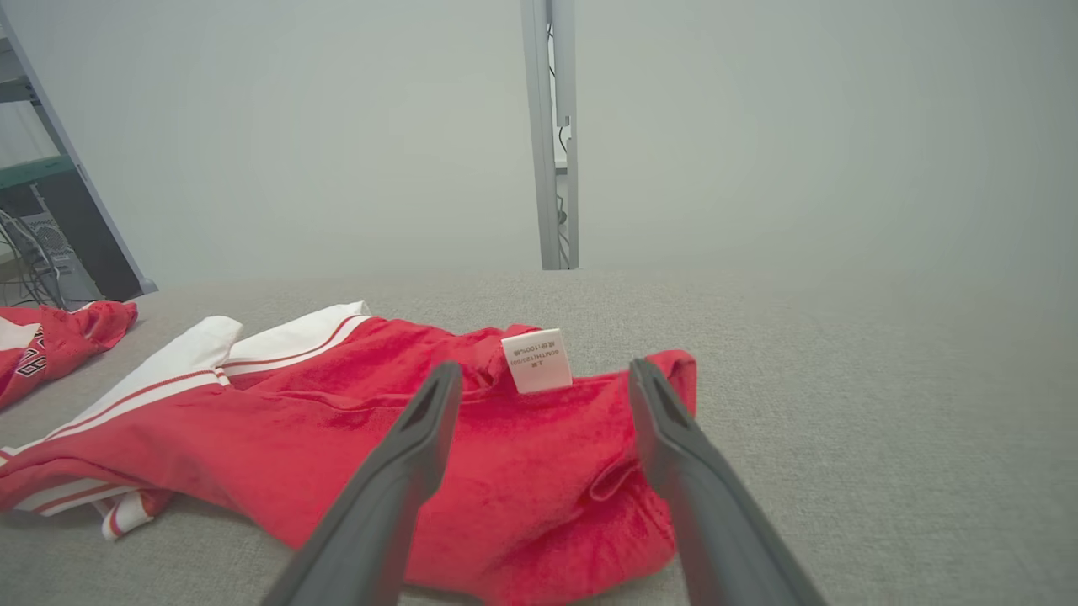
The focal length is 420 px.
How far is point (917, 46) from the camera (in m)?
0.527
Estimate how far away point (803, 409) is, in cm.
24.2
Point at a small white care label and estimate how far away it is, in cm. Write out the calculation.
Pixel: (536, 361)
Edges: (509, 368), (566, 355)
Size in the image = sqrt((566 - 509)^2 + (368 - 355)^2) = 58 px
True size ≈ 2.5 cm
Depth = focal length * true size / size in the image = 420 * 2.5 / 58 = 18.1 cm
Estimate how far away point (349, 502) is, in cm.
6.5
